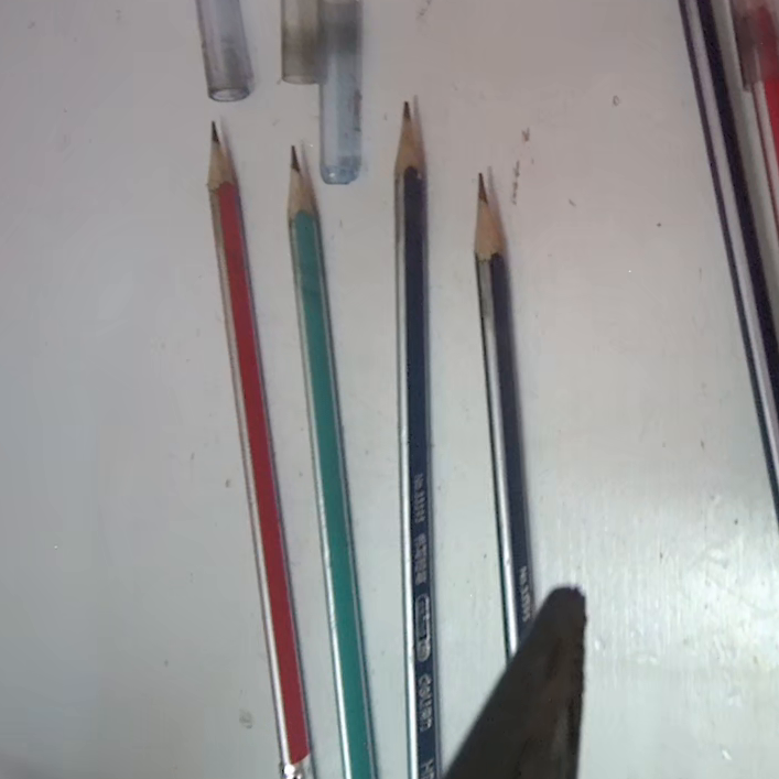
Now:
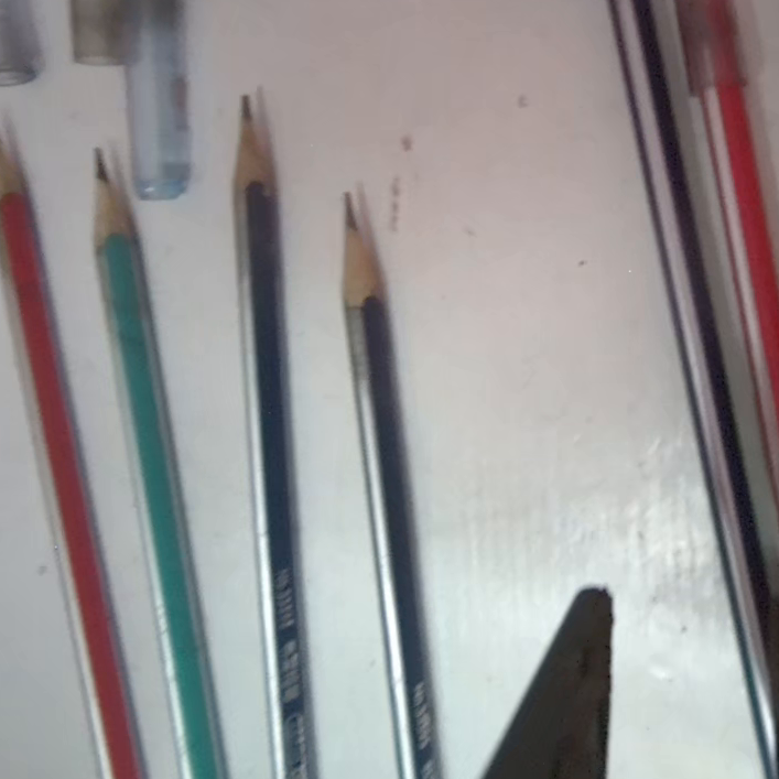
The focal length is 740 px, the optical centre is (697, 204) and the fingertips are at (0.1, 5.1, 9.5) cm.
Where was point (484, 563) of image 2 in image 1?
[576, 470]
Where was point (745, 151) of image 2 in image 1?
out of view
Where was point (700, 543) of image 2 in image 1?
[749, 444]
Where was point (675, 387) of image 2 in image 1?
[730, 318]
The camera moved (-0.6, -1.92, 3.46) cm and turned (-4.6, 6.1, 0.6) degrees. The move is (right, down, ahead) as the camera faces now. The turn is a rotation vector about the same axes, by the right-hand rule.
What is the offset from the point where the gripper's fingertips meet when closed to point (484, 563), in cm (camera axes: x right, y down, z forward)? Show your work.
In image 1: (576, 470)
Lens distortion: small
With the camera's turn undone = (576, 470) rotated by (4.6, -6.1, -0.6) degrees = (500, 412)
Parallax in y = 412 - 563 = -151 px
Pixels from centre = 412 - 204 = 208 px
Depth = (focal length * move down - pixels from centre * move ahead) / parallax = (740 * (-1.92) - 208 * 3.46) / (-151) = (-1420.8 - 719.68) / (-151) = -2140.48 / (-151) = 14.2 cm
Right of the camera ≈ -4.1 cm
Down from the camera ≈ 6.4 cm
Offset = (right, down, depth) - fingertips = (-4.1, 6.4, 14.2) - (0.1, 5.1, 9.5) = (-4.2, 1.3, 4.7) cm
Between the fingers? no
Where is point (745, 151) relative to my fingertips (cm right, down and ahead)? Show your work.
In image 1: out of view, so can't triangulate
Estimated depth ≈ 12.3 cm
Right of the camera = (x - centre x) * depth / focal length = (745 - 697) * 12.3 / 740 = 0.8 cm
Down from the camera = (y - centre y) * depth / focal length = (151 - 204) * 12.3 / 740 = -0.9 cm
Offset = (right, down, depth) - fingertips = (0.8, -0.9, 12.3) - (0.1, 5.1, 9.5) = (0.7, -6.0, 2.8) cm
Between the fingers? no
